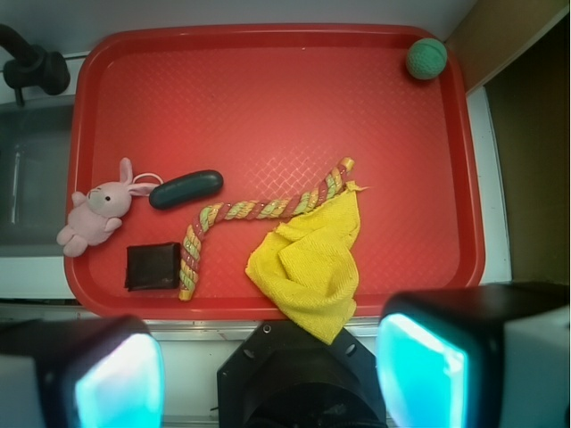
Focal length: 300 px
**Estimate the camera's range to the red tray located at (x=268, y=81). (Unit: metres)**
approx. 0.298 metres

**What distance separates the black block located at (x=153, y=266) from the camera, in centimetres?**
approx. 26.1 centimetres

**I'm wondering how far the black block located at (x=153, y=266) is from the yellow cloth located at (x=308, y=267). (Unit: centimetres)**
approx. 13.8 centimetres

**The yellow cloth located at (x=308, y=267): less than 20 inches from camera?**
yes

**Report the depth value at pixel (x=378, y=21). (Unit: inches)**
approx. 11.4 inches

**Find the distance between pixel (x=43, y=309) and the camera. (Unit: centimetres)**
approx. 28.4 centimetres

